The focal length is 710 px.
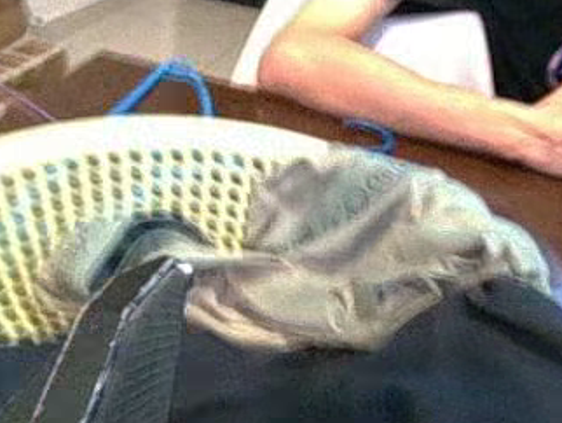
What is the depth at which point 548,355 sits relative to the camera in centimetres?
25.1

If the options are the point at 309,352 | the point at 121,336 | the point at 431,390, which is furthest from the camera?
the point at 309,352

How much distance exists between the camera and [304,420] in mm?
269

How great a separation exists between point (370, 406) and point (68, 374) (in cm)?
19.0

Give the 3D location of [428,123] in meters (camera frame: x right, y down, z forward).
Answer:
(0.132, -0.078, 0.626)

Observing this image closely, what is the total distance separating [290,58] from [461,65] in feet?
0.756

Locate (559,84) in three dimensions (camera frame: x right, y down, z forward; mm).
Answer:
(324, -147, 803)

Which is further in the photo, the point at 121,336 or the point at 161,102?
the point at 161,102

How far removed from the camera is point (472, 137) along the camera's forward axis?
61.4 centimetres

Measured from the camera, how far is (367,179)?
1.263ft

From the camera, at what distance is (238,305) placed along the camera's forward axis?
1.225 ft

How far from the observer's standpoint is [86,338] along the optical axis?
85 millimetres

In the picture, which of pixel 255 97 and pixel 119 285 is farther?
pixel 255 97

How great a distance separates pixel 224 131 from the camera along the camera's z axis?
0.436m

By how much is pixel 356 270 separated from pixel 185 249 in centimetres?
10.1

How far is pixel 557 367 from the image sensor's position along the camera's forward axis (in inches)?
9.77

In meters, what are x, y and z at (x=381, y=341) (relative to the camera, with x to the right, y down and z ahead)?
(0.043, 0.055, 0.302)

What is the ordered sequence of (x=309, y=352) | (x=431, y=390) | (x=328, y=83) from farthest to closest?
(x=328, y=83), (x=309, y=352), (x=431, y=390)

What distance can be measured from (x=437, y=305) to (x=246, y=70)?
1.669 ft

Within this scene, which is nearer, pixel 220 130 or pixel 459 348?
pixel 459 348

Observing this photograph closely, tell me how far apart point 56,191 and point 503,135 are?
37.9cm

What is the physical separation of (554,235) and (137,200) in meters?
0.327

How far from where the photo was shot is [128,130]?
16.26 inches
